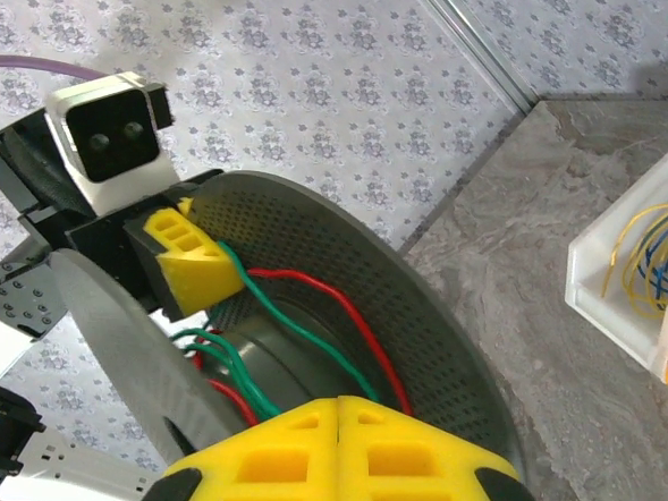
- Work out how far the white bin at pixel (605, 287) is from point (285, 116). I need it in centimeters. Answer in a sentence.
- Between the white bin at pixel (605, 287) and point (285, 116), the distance is 52.2 cm.
- How long would a straight line from point (113, 169) to point (582, 26) be, in centimeters? Answer in a sentence.
- Measured in 3D, the distance from point (113, 169) to point (582, 26) is 59.1 cm.
- How far back from the lens is point (184, 185), in centimeters? Tell me briefly.
- The range from the camera to point (184, 185) is 26.0 cm.
- what's the gap in depth from point (113, 169) to point (582, 26)
I need it in centimeters. Answer in a sentence.
- The front-to-back separation from point (113, 169) back to point (582, 26) is 32.8 cm.
- Of the two, the white bin at pixel (605, 287) and point (253, 232), which is closest to the camera? Answer in a sentence.
- Comparing the white bin at pixel (605, 287) with point (253, 232), the nearer to the camera is point (253, 232).
- How far is it from point (377, 177) over to point (332, 164), in centimeters? Answer in a sentence.
- A straight line from point (377, 177) to point (332, 164) would be 8.5 cm long.
- i need the depth for point (377, 177)
I need it in centimeters. Answer in a sentence.
- Judging by eye, point (377, 177) is 79.3 cm from the camera.
- Depth of point (285, 116) from the viewer, in centimeters? Tell me briefly.
- Point (285, 116) lies at roughly 72.4 cm from the camera.
